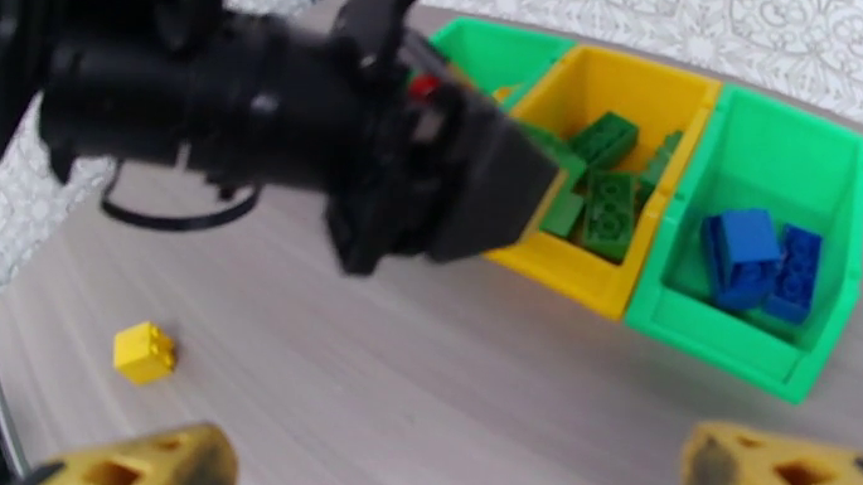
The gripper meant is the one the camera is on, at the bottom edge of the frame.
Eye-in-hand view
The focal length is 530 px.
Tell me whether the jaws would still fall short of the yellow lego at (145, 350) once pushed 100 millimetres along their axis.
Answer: yes
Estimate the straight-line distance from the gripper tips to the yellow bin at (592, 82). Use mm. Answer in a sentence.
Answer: Measured at the fingertips, my distance to the yellow bin at (592, 82) is 356 millimetres.
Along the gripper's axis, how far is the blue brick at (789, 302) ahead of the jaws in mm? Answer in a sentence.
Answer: The remaining forward travel before the fingers are even with the blue brick at (789, 302) is 156 millimetres.
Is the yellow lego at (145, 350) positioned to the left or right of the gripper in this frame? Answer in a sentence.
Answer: In the photo, the yellow lego at (145, 350) is found to the left of the gripper.
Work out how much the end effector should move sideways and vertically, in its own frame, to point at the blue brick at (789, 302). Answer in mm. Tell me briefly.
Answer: The gripper should go 196 millimetres right and 95 millimetres down.
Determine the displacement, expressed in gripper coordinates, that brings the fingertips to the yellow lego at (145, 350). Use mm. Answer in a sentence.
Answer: Move the gripper 238 millimetres left, 160 millimetres down and 179 millimetres forward.
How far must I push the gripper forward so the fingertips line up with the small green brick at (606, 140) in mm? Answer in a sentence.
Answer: The approach depth from the fingertips to the small green brick at (606, 140) is about 314 millimetres.
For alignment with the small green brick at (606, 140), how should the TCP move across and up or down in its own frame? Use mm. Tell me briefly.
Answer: The gripper should go 106 millimetres right and 54 millimetres down.
